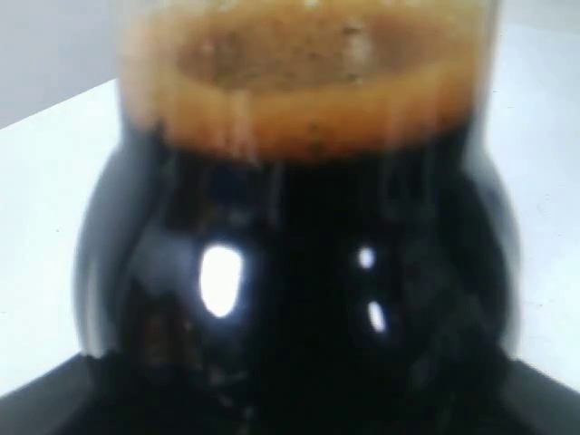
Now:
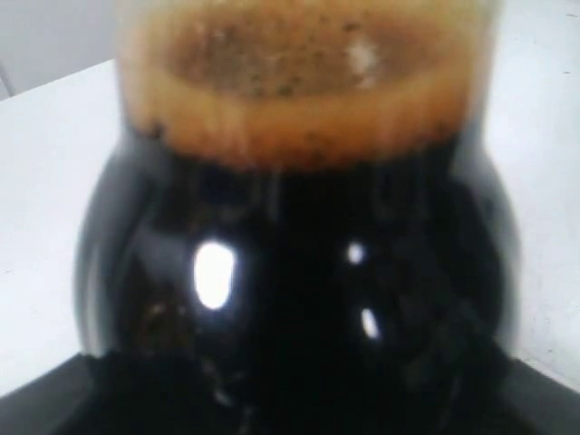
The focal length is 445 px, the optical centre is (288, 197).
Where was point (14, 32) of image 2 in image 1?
out of view
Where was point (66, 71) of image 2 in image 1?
[19, 114]
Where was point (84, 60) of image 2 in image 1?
[37, 102]
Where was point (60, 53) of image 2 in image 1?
[12, 96]
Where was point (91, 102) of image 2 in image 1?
[46, 145]
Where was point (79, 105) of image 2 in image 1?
[34, 149]
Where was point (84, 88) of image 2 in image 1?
[39, 130]
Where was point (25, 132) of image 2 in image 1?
out of view
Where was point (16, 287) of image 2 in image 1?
out of view
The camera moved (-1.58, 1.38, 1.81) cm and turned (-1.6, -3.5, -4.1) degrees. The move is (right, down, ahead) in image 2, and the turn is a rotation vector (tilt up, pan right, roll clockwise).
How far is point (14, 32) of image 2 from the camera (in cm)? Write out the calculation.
Same point in image 1: out of view, so can't triangulate
Depth by eye ≈ 49.0 cm
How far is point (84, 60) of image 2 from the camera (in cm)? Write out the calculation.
Same point in image 1: (37, 102)
Lens distortion: small
With the camera's turn undone = (37, 102) rotated by (1.6, 3.5, 4.1) degrees = (78, 76)
Shift in y = 76 − 60 = 16 px
Pixels from centre = 76 − 197 = -121 px
Depth = (focal length × move down − pixels from centre × move ahead) / shift = (445 × 1.38 − (-121) × 1.81) / 16 = (614.1 − (-219.01)) / 16 = 833.11 / 16 = 52.1 cm
